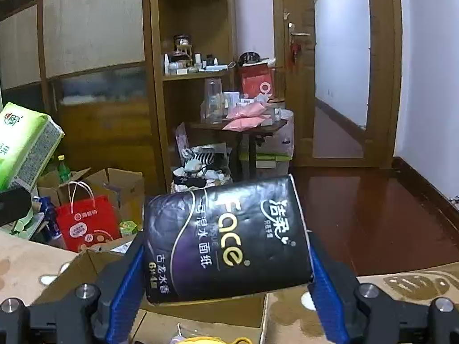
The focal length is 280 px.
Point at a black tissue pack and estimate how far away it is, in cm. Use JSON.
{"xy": [229, 240], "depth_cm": 9.6}
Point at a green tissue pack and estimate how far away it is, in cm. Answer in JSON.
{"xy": [20, 141], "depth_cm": 12.9}
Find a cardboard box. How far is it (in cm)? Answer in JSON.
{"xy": [231, 319], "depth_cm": 32.0}
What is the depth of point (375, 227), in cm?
126.5
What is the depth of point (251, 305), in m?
0.302
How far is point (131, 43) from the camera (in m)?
1.164
